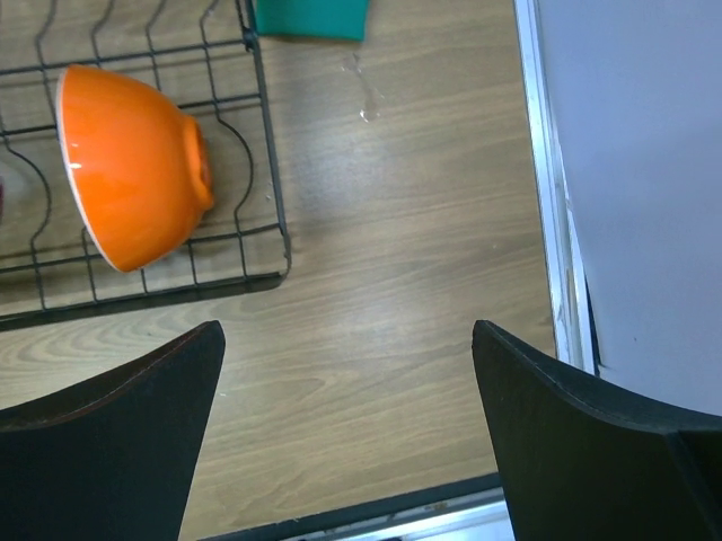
| depth to pixel (90, 47) | 30 centimeters |
| pixel (616, 55) distance from pixel (428, 440) | 33 centimeters |
| pixel (540, 158) z distance from camera | 35 centimeters |
| distance from camera to pixel (498, 516) | 39 centimeters |
| distance from camera to pixel (137, 262) | 24 centimeters |
